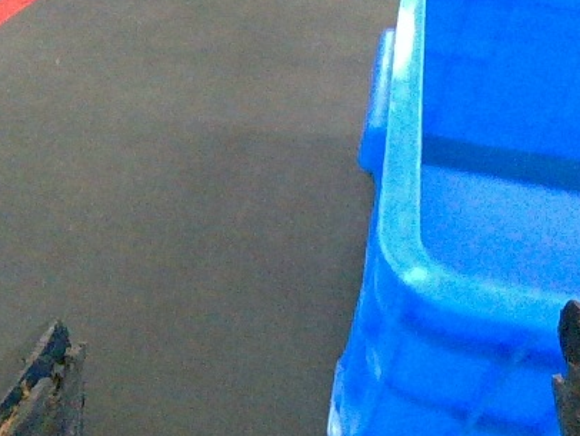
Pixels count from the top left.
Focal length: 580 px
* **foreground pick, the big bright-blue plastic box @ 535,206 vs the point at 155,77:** The big bright-blue plastic box @ 535,206.
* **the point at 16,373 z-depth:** 8 centimeters.
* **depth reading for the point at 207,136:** 50 centimeters.
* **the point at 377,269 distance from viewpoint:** 20 centimeters.
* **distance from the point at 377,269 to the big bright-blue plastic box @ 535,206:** 31 centimeters.
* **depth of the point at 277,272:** 40 centimeters.
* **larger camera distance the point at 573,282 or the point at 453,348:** The point at 573,282.
